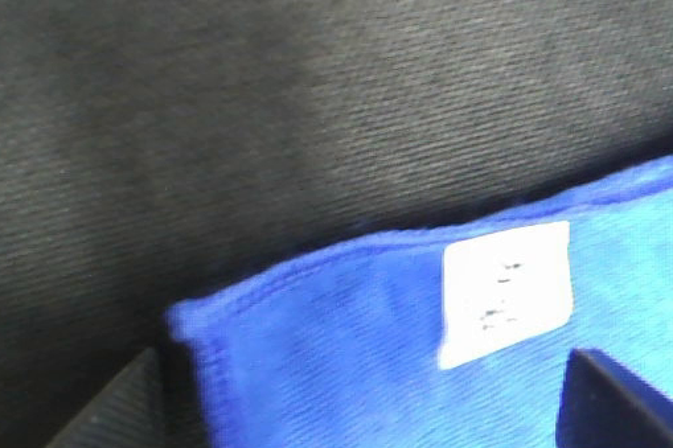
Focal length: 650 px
> Is the small white tag within 0.01 meters of the gripper's line of approach? Yes or no?
no
> Distance of the small white tag from the lens? A rough figure will do.
Somewhere near 0.14 meters.
